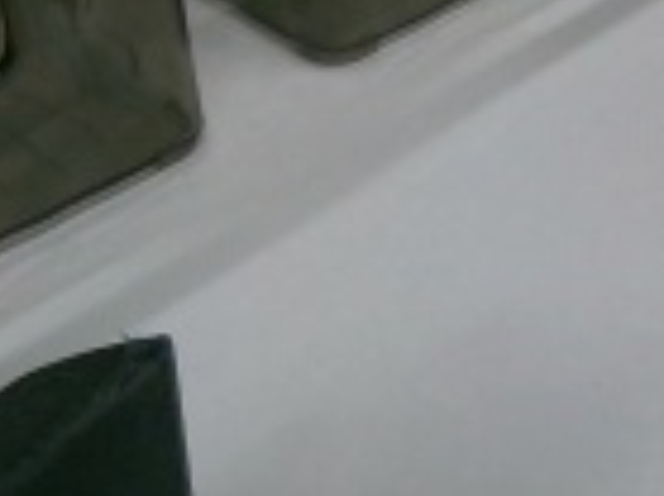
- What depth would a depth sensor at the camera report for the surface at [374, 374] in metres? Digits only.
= 0.178
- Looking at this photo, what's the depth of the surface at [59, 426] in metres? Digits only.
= 0.079
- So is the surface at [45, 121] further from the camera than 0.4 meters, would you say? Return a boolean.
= false
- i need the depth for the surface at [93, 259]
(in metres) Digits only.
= 0.203
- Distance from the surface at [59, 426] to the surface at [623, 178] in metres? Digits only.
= 0.156
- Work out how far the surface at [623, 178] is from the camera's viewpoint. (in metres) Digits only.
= 0.211
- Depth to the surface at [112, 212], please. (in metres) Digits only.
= 0.212
